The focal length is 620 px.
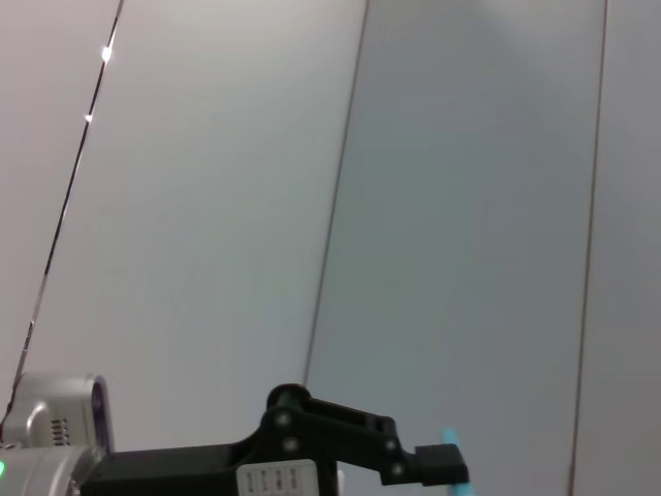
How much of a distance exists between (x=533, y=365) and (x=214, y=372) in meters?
0.41

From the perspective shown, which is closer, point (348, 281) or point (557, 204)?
point (557, 204)

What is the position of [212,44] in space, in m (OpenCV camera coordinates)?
(-0.174, -0.285, 0.876)

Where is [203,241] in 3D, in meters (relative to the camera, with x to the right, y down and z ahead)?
(-0.179, -0.011, 0.837)

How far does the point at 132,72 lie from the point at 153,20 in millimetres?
81

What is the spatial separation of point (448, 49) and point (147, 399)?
0.59 metres

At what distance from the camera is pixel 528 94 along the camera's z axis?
27.86 inches

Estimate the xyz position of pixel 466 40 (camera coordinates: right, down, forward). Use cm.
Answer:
(16.6, -26.8, 81.0)

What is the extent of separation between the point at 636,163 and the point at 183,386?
0.58 m

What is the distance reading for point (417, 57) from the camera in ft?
2.90

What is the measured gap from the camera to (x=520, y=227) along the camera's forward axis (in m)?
0.67

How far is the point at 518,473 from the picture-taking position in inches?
23.18

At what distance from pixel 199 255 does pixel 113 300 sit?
0.403 ft

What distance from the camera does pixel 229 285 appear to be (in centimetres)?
84.8

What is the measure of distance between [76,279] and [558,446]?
561 mm

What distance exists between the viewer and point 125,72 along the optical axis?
2.669ft

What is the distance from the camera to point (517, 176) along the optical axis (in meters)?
0.69

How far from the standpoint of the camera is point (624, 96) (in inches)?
24.13

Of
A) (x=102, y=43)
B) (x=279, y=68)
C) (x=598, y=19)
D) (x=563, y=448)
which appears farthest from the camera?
(x=279, y=68)

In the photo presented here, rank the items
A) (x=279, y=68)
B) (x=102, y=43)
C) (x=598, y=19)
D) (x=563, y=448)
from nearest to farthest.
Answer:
(x=563, y=448), (x=598, y=19), (x=102, y=43), (x=279, y=68)

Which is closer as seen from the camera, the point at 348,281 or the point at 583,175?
the point at 583,175

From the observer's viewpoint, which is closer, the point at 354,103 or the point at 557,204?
the point at 557,204

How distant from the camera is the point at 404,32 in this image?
92.3cm
